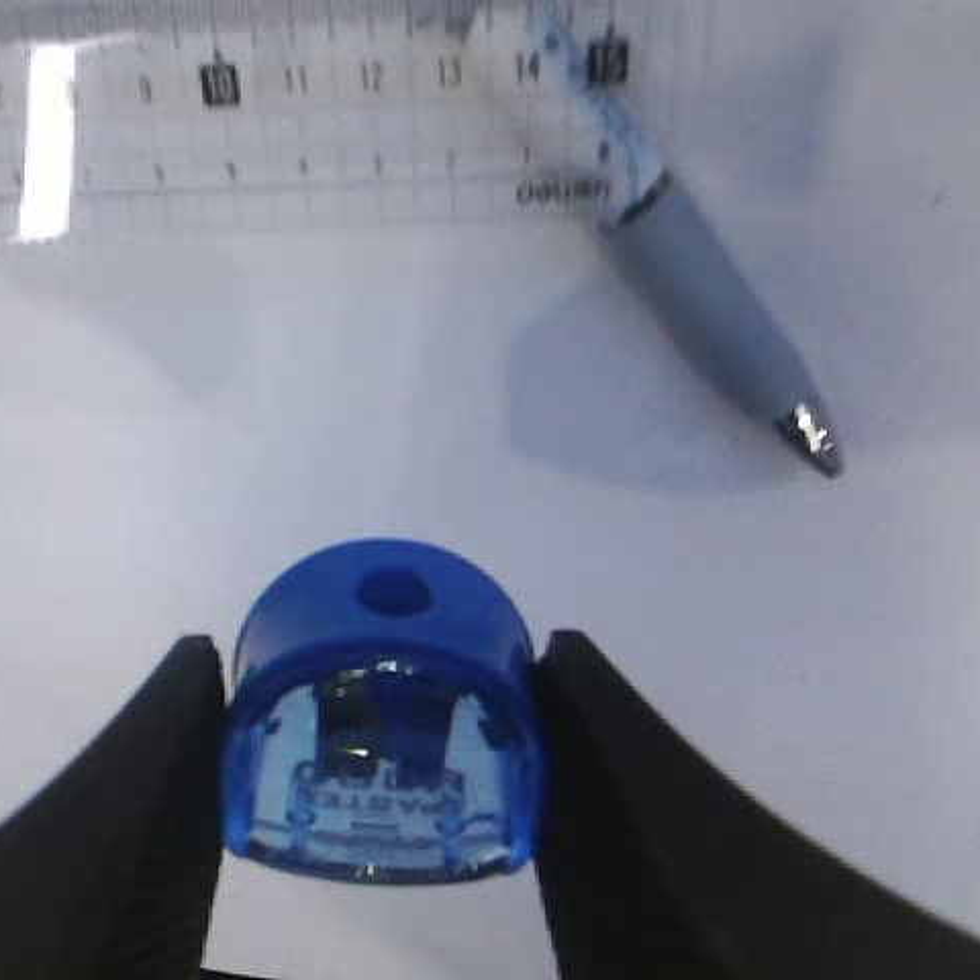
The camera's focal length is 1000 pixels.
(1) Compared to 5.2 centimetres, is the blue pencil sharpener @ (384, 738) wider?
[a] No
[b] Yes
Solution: a
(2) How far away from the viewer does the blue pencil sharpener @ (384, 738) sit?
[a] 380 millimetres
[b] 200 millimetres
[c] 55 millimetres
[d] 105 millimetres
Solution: d
